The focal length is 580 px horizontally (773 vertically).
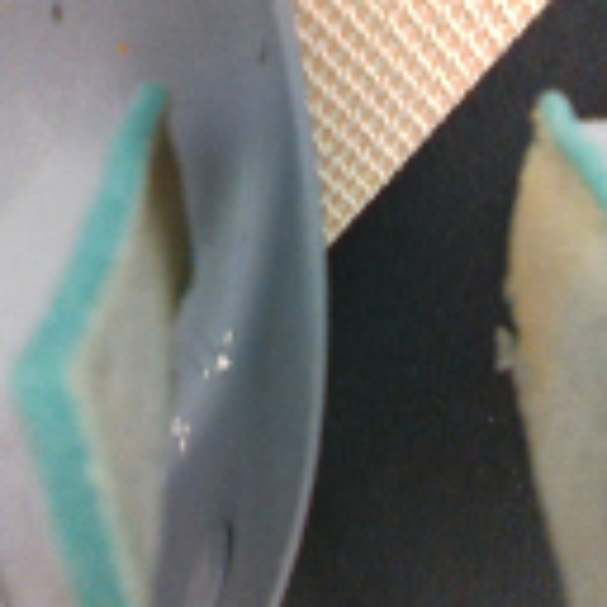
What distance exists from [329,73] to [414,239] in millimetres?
22

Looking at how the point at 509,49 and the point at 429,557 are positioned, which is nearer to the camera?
the point at 509,49

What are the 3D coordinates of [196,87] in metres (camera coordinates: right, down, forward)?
(-0.014, -0.022, 0.075)

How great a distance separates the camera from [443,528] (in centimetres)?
10.4

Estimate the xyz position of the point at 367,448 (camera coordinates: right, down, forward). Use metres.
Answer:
(0.011, 0.018, 0.098)

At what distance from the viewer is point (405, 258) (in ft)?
0.281

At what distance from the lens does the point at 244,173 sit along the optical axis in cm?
7.8

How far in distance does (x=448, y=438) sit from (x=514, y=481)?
0.044 ft

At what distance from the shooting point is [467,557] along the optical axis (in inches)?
4.15

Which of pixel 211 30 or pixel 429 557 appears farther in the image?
pixel 429 557

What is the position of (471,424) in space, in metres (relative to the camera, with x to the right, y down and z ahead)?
(0.028, 0.014, 0.095)

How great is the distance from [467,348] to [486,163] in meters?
0.022

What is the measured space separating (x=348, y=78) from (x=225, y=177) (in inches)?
0.76

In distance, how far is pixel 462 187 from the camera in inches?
3.21

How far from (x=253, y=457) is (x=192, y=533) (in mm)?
17

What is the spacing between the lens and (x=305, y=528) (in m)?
0.106

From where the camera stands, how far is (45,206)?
0.083m

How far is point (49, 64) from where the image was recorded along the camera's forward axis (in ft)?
0.251

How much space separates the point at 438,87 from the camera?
0.253ft
